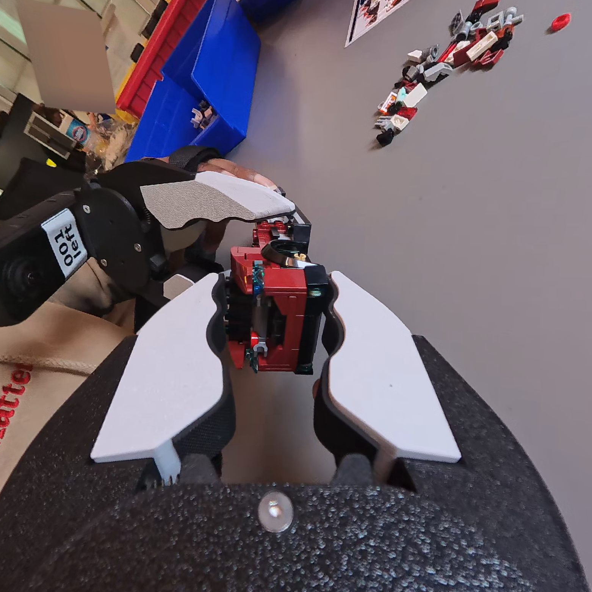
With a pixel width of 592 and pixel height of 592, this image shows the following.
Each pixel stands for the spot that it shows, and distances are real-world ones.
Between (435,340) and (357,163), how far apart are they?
0.550 feet

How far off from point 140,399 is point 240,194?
0.12 m

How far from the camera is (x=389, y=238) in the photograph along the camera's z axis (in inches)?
8.46

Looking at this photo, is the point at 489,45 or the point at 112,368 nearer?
the point at 112,368

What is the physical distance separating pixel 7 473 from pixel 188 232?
19.5 centimetres

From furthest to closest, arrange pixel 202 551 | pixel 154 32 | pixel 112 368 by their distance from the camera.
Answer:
1. pixel 154 32
2. pixel 112 368
3. pixel 202 551

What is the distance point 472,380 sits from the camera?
0.500 feet

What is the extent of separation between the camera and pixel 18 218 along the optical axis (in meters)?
0.17

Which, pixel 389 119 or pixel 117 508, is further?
pixel 389 119

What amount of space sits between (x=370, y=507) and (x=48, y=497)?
56 millimetres

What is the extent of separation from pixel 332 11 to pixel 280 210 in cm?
41.6

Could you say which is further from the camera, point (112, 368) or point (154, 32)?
point (154, 32)

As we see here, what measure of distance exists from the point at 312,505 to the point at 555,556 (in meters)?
0.04

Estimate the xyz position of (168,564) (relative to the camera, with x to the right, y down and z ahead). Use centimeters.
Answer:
(-1.8, 3.9, 4.2)

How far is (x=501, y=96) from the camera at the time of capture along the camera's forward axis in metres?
0.20

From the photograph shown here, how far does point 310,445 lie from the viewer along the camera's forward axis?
7.67 inches

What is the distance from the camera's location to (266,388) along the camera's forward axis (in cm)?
23.8

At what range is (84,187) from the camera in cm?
18.9

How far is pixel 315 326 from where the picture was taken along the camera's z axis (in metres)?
0.12

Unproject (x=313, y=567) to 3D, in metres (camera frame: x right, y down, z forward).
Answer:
(0.002, 0.039, 0.044)

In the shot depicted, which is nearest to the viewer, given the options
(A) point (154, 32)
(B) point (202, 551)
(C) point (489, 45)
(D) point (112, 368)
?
(B) point (202, 551)

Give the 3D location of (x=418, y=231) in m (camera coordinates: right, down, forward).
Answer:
(0.078, -0.042, 0.202)

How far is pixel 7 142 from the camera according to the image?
4.25 meters
